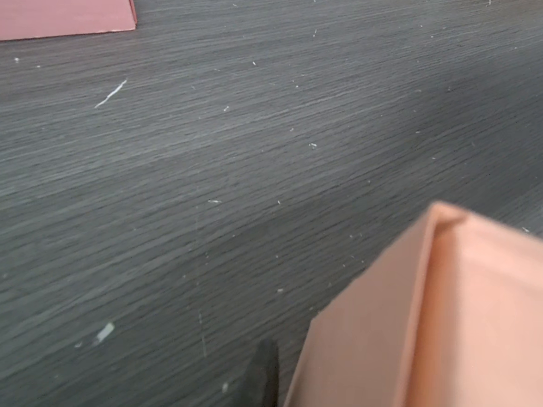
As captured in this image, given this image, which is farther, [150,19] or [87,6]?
[150,19]

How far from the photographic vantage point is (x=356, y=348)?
0.235ft

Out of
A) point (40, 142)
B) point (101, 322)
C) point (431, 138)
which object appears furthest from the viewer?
point (431, 138)

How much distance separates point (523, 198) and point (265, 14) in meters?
0.207

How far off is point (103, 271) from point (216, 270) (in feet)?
0.143

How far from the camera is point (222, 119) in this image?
174 mm

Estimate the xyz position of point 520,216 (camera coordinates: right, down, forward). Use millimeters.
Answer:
(137, 7, 158)

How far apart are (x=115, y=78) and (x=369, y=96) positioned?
15.2 centimetres

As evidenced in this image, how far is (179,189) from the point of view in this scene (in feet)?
0.498

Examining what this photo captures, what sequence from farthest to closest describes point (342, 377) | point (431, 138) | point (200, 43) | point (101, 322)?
point (200, 43), point (431, 138), point (101, 322), point (342, 377)

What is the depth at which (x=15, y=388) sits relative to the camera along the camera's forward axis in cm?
11.4

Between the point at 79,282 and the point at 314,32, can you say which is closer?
the point at 79,282

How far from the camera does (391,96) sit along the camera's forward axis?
7.66 inches

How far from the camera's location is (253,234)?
0.472ft

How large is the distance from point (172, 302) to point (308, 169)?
0.281 feet

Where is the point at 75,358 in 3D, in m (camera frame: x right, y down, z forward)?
(-0.066, 0.049, 0.119)

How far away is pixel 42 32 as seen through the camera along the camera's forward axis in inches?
7.46

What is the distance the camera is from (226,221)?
0.479ft

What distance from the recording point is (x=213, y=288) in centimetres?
13.2

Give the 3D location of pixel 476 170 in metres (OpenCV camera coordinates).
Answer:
(0.122, -0.018, 0.171)

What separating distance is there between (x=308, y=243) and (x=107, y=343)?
8.4 centimetres

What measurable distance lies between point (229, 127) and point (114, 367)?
11.2cm

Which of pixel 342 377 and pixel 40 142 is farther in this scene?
pixel 40 142
